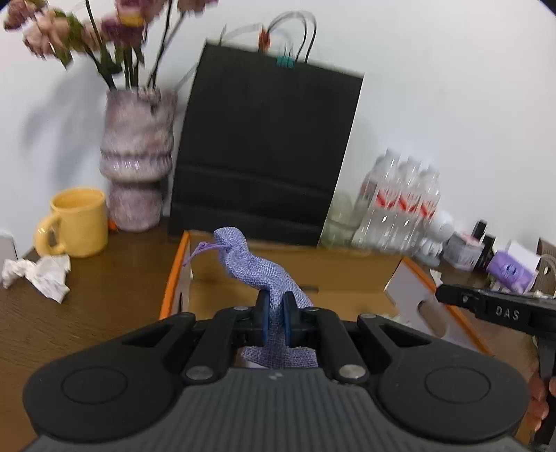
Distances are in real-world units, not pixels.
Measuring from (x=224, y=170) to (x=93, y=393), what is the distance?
14.49 inches

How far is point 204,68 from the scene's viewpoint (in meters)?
0.316

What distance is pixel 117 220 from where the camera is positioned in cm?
39.1

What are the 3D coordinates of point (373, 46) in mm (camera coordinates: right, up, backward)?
(199, 381, -404)

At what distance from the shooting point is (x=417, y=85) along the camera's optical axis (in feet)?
1.462

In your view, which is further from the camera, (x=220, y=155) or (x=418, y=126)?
(x=418, y=126)

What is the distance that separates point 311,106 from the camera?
356 mm

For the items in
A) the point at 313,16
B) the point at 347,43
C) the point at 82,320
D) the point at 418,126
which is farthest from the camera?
the point at 418,126

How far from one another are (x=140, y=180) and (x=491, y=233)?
3.271ft

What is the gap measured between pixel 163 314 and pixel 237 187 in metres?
0.258

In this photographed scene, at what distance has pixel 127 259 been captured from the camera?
0.335m

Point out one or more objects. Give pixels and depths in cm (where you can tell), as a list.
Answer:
- flower vase [137, 163]: 34.8 cm
- crumpled white paper [38, 274]
- black paper bag [263, 153]: 37.9 cm
- lilac woven drawstring pouch [257, 264]: 13.5 cm
- open cardboard box [347, 255]: 35.7 cm
- yellow mug [76, 222]: 28.0 cm

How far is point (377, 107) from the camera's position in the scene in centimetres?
46.7

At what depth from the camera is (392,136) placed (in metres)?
0.498

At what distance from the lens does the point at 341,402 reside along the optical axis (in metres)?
0.048

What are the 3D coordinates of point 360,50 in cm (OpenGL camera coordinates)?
(17.0, 36.5, -40.8)

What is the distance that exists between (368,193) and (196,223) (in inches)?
13.66

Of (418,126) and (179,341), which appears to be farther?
(418,126)
